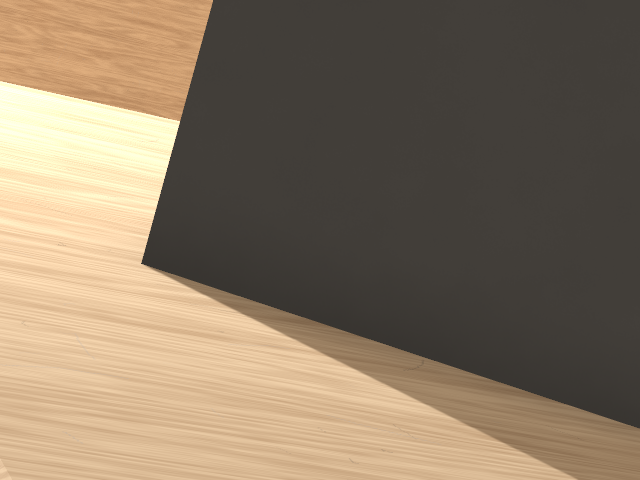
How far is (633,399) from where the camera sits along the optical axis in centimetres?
82.2

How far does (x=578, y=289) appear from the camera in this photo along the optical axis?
821mm

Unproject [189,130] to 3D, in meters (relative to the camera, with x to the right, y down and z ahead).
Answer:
(-0.053, -0.045, 0.847)

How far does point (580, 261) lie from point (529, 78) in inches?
2.95

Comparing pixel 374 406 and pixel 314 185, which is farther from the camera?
pixel 314 185

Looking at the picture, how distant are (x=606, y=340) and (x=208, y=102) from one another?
18.6 cm

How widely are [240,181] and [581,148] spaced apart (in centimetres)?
13.9

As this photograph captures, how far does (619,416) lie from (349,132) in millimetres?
156

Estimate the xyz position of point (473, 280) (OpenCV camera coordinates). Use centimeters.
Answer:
(6.1, 1.6, 83.0)

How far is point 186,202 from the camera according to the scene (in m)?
0.851

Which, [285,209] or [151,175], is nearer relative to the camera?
[285,209]

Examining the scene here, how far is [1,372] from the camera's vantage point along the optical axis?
2.143 ft

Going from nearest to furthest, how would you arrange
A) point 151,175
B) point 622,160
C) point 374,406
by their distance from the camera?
point 374,406 → point 622,160 → point 151,175

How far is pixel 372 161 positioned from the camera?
2.732ft

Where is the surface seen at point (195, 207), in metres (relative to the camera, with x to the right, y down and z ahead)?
(-0.051, -0.013, 0.851)

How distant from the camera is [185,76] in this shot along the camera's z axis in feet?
12.345

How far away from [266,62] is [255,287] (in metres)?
0.092

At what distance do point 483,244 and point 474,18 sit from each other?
0.294ft

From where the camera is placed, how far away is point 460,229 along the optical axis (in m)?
0.828

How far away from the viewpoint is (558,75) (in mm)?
813

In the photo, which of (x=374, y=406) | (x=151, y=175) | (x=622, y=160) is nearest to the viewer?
(x=374, y=406)

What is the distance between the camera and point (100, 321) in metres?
0.749
